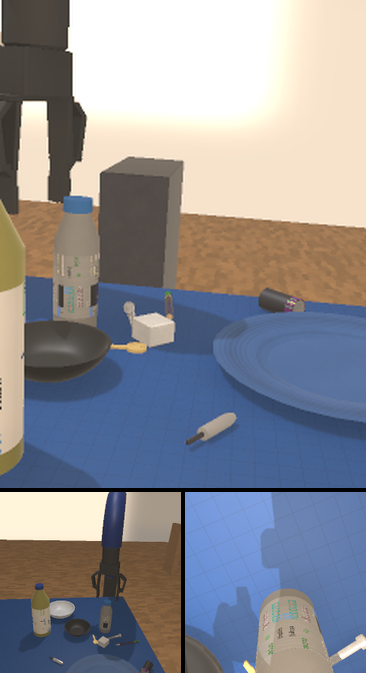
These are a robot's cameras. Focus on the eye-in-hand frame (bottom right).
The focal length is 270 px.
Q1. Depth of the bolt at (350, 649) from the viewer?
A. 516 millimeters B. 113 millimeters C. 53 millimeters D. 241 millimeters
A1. D

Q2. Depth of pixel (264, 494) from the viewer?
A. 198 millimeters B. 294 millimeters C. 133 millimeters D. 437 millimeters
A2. A

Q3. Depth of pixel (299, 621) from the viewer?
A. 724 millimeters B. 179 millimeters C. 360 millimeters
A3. B

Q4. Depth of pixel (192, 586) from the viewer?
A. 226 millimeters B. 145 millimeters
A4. A

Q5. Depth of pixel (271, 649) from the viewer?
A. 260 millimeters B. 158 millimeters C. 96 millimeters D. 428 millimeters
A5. B

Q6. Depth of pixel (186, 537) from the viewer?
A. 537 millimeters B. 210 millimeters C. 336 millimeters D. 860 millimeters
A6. B

